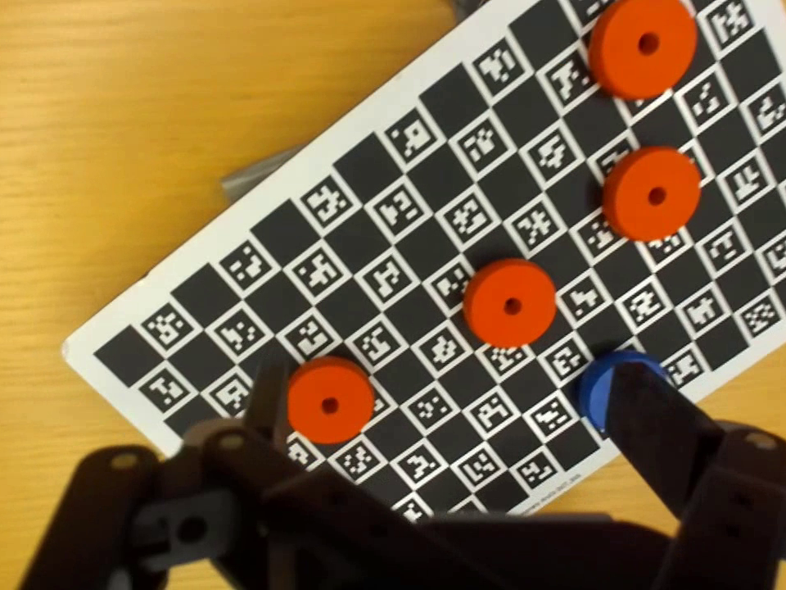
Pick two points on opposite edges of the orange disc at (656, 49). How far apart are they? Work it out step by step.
Actual size ≈ 3.8 cm
Opposite edges: (589, 49), (695, 49)
Apparent size = 695 − 589 = 106 px
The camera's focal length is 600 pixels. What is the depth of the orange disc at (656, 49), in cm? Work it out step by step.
Distance from the camera = focal length × actual size / apparent size = 600 × 3.8 / 106 = 21.5 cm
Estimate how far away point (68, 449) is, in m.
0.27
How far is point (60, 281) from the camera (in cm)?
24.9
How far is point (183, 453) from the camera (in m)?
0.12
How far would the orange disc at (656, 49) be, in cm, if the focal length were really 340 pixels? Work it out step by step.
Distance from the camera = focal length × actual size / apparent size = 340 × 3.8 / 106 = 12.2 cm
